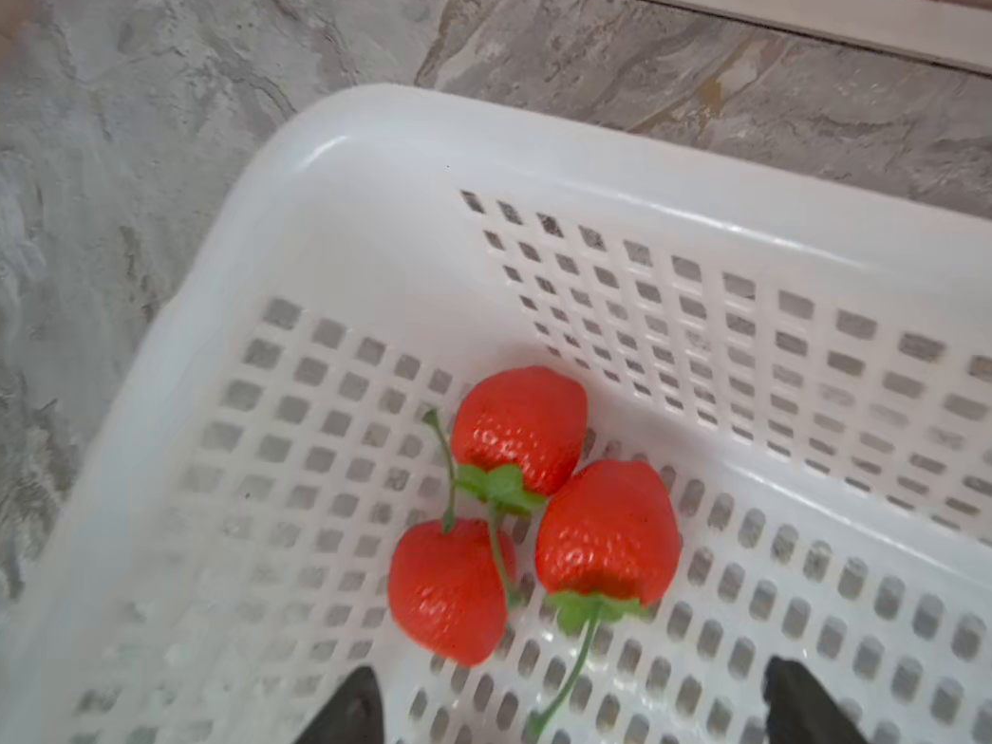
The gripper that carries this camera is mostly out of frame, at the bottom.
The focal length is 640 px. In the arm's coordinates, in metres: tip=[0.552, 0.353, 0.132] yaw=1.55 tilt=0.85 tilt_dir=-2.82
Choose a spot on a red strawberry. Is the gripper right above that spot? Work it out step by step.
Red strawberry: at (443, 570)
Spot straight below the gripper: (711, 638)
Gap right in the image ≈ -0.070 m
Gap up in the image ≈ 0.018 m
Image right, in the arm's axes = (cos(yaw), sin(yaw)) = (cos(1.55), sin(1.55)) = (0.021, 1.000)
Image up, in the arm's axes = (-sin(yaw), cos(yaw)) = (-1.000, 0.021)
Move = gap right * image right + gap up * image up = -0.070 * (0.021, 1.000) + 0.018 * (-1.000, 0.021) = (-0.019, -0.070) m
Goal = tip + move = (0.552, 0.353) + (-0.019, -0.070) = (0.533, 0.283) m
Distance to move = sqrt((-0.019)^2 + (-0.070)^2) = 0.073 m
Lined up (within 0.02 m)? 0.073 >= 0.02, so no
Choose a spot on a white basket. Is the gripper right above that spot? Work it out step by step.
White basket: at (950, 416)
Spot straight below the gripper: (711, 638)
Gap right in the image ≈ 0.061 m
Gap up in the image ≈ 0.045 m
Image right, in the arm's axes = (cos(yaw), sin(yaw)) = (cos(1.55), sin(1.55)) = (0.021, 1.000)
Image up, in the arm's axes = (-sin(yaw), cos(yaw)) = (-1.000, 0.021)
Move = gap right * image right + gap up * image up = 0.061 * (0.021, 1.000) + 0.045 * (-1.000, 0.021) = (-0.044, 0.062) m
Goal = tip + move = (0.552, 0.353) + (-0.044, 0.062) = (0.508, 0.415) m
Distance to move = sqrt((-0.044)^2 + 0.062^2) = 0.076 m
Lined up (within 0.02 m)? 0.076 >= 0.02, so no
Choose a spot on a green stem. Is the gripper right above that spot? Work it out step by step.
Green stem: at (538, 716)
Spot straight below the gripper: (711, 638)
Gap right in the image ≈ -0.055 m
Gap up in the image ≈ -0.022 m
Image right, in the arm's axes = (cos(yaw), sin(yaw)) = (cos(1.55), sin(1.55)) = (0.021, 1.000)
Image up, in the arm's axes = (-sin(yaw), cos(yaw)) = (-1.000, 0.021)
Move = gap right * image right + gap up * image up = -0.055 * (0.021, 1.000) + (-0.022) * (-1.000, 0.021) = (0.021, -0.055) m
Goal = tip + move = (0.552, 0.353) + (0.021, -0.055) = (0.573, 0.298) m
Distance to move = sqrt(0.021^2 + (-0.055)^2) = 0.059 m
Lined up (within 0.02 m)? 0.059 >= 0.02, so no
